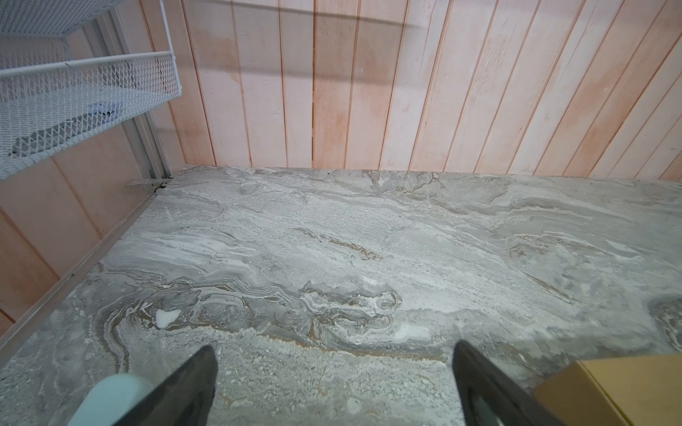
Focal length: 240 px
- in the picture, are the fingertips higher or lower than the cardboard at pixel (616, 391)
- higher
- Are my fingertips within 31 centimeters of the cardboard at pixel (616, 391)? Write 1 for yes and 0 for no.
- 1
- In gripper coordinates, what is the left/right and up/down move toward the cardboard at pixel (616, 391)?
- right by 17.5 centimeters / down by 6.9 centimeters
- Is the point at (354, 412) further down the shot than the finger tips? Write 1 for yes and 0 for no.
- 1
